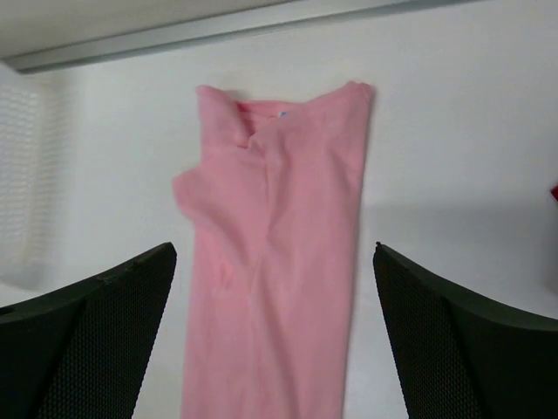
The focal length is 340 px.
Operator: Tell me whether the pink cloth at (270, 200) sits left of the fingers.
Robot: Yes
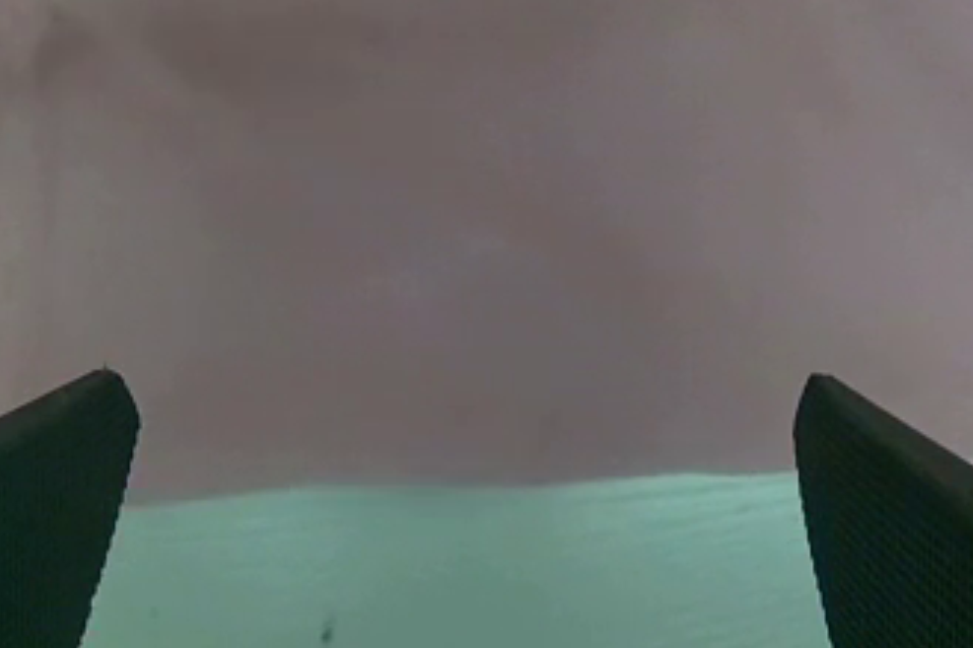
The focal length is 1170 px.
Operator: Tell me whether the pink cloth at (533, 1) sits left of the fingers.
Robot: No
